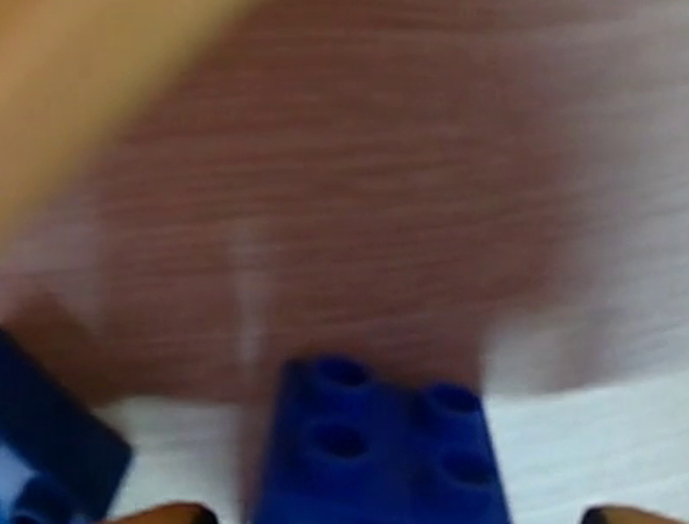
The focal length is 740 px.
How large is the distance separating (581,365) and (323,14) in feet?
0.209

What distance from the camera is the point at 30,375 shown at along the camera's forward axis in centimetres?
10.9

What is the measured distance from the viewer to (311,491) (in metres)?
0.082

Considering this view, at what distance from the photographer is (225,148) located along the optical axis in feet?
0.320

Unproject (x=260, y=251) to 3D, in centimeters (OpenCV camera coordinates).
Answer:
(-1.2, -0.1, 10.3)

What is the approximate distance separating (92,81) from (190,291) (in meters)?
0.033

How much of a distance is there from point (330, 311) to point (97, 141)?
41 mm

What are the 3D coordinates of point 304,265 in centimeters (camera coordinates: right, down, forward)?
(-0.6, 0.1, 10.3)

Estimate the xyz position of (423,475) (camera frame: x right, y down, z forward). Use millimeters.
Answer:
(10, 27, 89)

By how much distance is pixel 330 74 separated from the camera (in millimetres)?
93

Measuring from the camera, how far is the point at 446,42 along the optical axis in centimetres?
9.1

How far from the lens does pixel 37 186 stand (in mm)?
101

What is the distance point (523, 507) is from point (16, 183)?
0.097 metres

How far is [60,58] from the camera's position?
0.092m

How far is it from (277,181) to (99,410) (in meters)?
0.050

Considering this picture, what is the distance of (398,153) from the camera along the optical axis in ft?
0.318

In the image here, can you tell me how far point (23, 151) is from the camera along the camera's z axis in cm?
9.9

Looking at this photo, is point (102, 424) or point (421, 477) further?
point (102, 424)

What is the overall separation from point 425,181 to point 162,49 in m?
0.039

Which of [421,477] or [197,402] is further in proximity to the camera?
[197,402]
